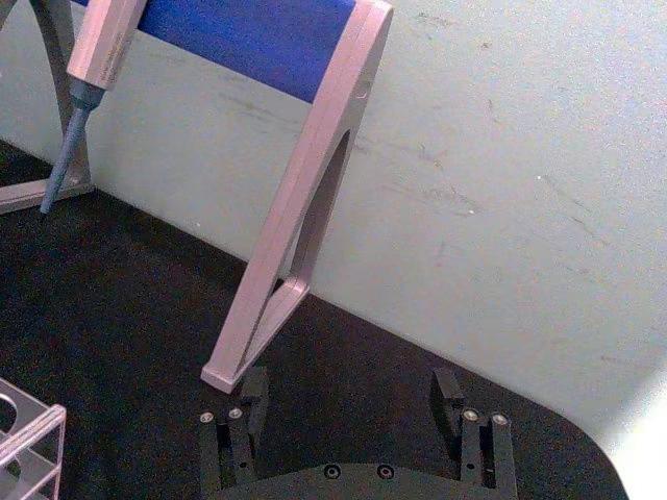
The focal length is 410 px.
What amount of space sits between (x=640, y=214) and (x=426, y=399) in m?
0.243

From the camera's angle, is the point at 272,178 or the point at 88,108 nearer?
the point at 88,108

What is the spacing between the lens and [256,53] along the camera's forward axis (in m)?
0.266

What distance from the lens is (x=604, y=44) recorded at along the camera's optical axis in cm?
31.3

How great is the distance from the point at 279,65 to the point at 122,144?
0.942 feet

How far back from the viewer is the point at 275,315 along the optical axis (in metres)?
0.377

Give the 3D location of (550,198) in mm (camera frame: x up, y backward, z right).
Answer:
(46, -361, 194)

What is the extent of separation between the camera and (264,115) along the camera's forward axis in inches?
16.10

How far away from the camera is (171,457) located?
0.806ft

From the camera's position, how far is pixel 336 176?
332mm

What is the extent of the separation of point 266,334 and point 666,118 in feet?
1.196

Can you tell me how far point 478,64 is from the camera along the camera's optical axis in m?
0.340

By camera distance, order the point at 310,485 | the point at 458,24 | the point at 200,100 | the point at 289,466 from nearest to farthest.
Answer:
the point at 310,485 → the point at 289,466 → the point at 458,24 → the point at 200,100

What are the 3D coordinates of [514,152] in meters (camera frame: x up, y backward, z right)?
(0.085, -0.356, 0.160)

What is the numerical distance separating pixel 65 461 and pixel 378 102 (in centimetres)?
34.8

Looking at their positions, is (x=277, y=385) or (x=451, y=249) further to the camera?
(x=451, y=249)

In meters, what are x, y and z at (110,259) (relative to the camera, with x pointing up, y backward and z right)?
(-0.009, -0.381, -0.205)

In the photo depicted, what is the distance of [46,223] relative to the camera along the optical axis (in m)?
0.396

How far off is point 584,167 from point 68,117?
49.0 cm

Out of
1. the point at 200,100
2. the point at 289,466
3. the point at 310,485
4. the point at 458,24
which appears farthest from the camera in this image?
the point at 200,100

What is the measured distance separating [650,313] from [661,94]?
19.0 centimetres

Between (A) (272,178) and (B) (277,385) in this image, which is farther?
(A) (272,178)

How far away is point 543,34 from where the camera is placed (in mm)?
321
